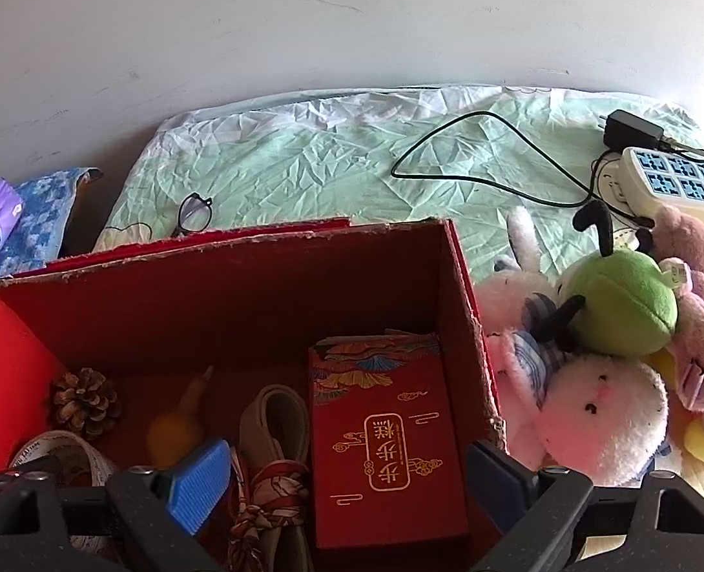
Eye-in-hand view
Input: Where in the image do you see a red gift packet, and how far from the camera (in mm)? If it isn't there, say "can't see it".
Output: (389,457), 255 mm
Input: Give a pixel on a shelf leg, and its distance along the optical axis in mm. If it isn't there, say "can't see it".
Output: can't see it
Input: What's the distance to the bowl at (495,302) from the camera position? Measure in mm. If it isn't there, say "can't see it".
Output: can't see it
Input: I need to know: is the bed at (318,166) over 280 mm from the camera? True or false? If it isn't there, say "can't see it".
Output: True.
